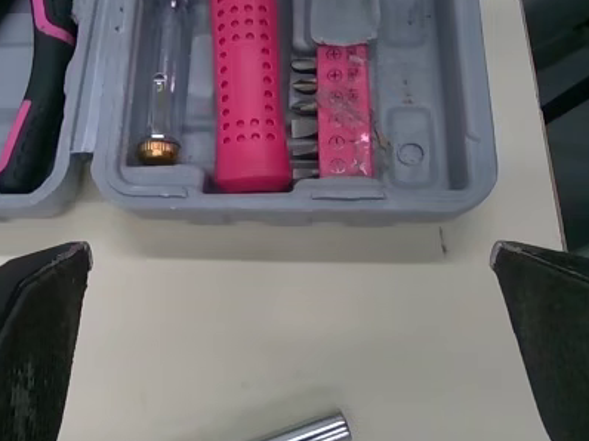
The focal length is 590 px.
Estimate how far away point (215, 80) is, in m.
0.191
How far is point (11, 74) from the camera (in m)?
0.206
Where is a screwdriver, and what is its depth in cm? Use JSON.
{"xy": [252, 165], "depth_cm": 17.8}
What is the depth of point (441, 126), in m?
0.194
